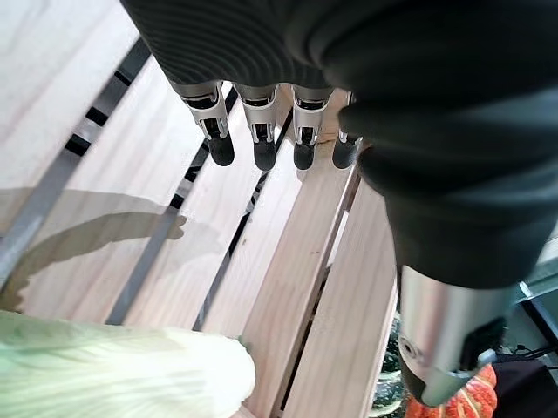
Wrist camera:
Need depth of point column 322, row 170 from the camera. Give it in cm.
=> Maybe 33.3 cm.
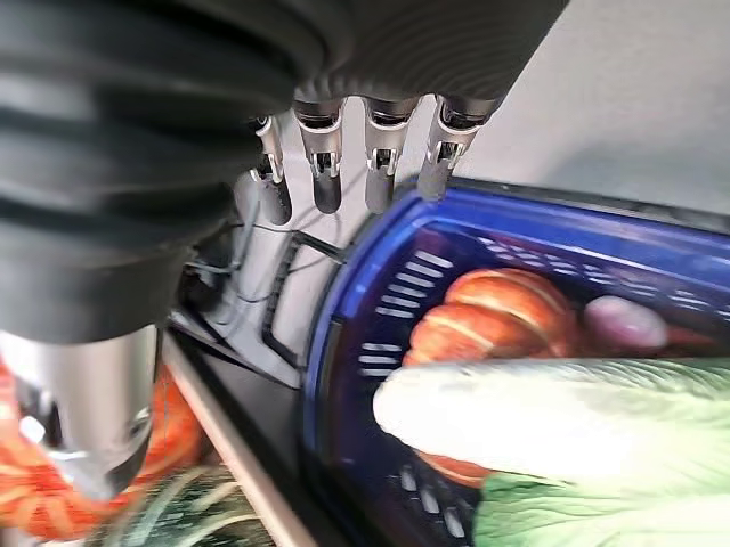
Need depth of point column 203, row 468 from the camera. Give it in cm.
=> Maybe 30.3 cm.
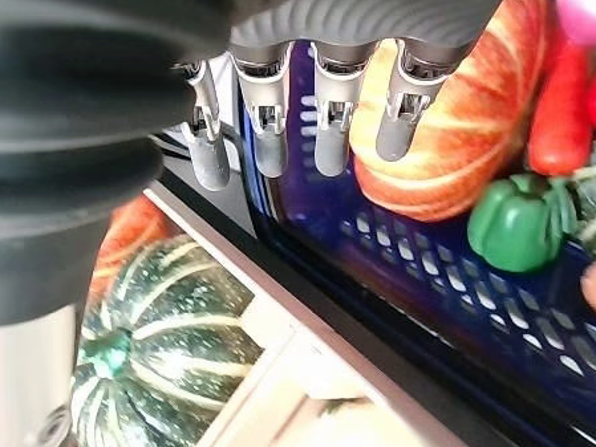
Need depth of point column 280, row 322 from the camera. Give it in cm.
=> Maybe 29.1 cm.
